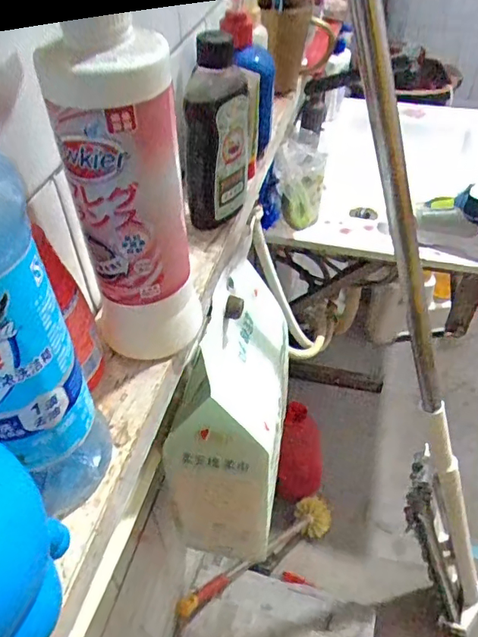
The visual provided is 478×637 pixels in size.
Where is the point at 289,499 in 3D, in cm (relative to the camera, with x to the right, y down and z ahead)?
(11.8, 42.4, 119.2)

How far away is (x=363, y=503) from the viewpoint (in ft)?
4.048

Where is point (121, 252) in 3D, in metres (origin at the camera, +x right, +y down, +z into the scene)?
(-0.065, -0.037, 0.281)

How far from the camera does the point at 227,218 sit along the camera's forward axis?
44.4 cm

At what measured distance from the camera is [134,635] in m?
0.814

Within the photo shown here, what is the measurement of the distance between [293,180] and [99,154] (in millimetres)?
500

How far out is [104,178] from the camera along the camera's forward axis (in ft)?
0.817

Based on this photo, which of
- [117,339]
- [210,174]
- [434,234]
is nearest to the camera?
[117,339]

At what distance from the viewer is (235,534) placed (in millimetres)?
547

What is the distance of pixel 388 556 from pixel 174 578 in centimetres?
57.9

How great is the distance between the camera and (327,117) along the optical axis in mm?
1084

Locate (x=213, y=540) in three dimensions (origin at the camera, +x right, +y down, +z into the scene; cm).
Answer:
(-2.8, 24.5, 56.1)

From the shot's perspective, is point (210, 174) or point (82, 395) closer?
point (82, 395)

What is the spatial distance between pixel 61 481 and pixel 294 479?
982mm

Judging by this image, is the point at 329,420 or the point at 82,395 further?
the point at 329,420

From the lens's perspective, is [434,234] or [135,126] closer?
[135,126]

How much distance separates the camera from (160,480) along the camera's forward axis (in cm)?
49.8

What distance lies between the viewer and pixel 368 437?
1234 millimetres

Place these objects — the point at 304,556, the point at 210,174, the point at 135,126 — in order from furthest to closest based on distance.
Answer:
the point at 304,556 → the point at 210,174 → the point at 135,126

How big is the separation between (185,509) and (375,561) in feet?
2.732

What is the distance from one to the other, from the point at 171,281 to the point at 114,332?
66 mm

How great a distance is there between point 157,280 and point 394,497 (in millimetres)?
1140

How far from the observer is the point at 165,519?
0.550 metres
